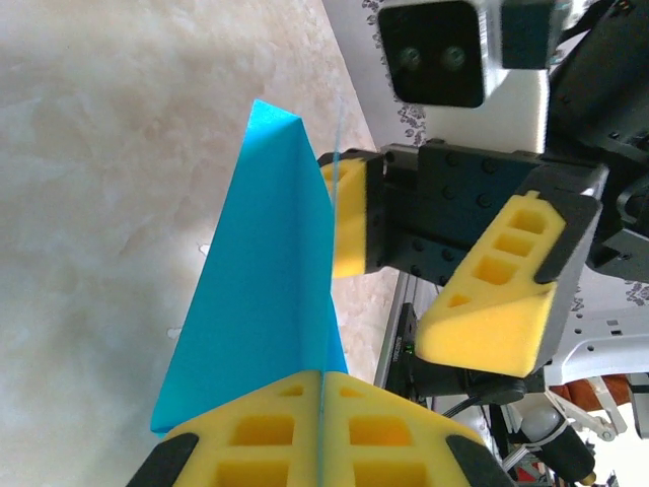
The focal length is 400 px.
how far away is the spot at pixel column 342, row 91 from the spot at pixel column 261, row 89
(in inches)
8.9 in
what is distance of the spot at pixel column 352, row 404 to the camera
(in inches)
2.9 in
Which is the closer of the two, the spot at pixel column 527, row 394 or the spot at pixel column 214, row 86?
The spot at pixel column 214, row 86
Tell me if the spot at pixel column 92, row 396 is farther away than the spot at pixel column 155, row 222. Return a boolean.
False
